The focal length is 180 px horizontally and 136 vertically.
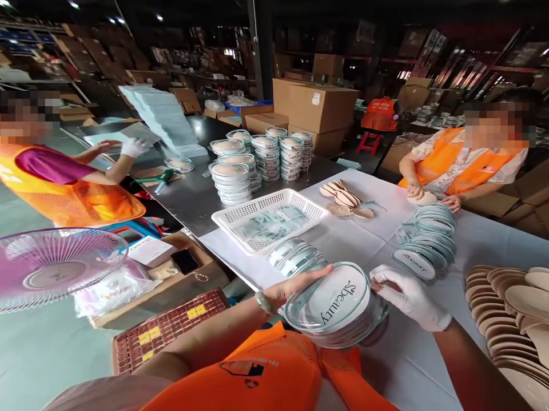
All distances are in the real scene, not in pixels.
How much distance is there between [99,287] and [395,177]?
2833 millimetres

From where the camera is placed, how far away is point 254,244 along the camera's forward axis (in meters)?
0.790

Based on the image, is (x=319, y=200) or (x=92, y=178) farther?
(x=92, y=178)

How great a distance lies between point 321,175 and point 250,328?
4.504 ft

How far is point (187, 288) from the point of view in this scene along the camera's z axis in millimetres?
1222

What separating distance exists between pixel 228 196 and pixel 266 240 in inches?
14.63

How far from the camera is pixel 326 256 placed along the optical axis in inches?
27.53

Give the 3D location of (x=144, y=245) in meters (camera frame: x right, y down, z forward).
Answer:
(-0.693, 0.292, 1.152)

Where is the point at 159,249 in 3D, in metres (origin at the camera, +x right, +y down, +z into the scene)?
(-0.605, 0.319, 1.120)

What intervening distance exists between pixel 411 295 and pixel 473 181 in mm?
1061

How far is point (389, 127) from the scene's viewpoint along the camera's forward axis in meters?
2.381

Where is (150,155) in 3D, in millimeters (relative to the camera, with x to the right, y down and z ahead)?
(-988, -550, 1732)

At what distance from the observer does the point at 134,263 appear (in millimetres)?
1066

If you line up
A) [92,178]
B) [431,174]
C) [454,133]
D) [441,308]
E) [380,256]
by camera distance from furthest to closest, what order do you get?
[92,178]
[431,174]
[454,133]
[380,256]
[441,308]

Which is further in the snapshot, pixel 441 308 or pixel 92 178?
pixel 92 178

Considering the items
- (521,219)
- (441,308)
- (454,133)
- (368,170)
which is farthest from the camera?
(368,170)

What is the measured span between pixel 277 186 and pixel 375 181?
0.699m

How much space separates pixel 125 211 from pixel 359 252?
1.531 meters

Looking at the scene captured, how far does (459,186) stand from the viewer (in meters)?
0.831

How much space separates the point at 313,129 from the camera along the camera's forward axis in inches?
88.64

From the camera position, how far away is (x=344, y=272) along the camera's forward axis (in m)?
0.332

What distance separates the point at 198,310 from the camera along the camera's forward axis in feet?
2.707
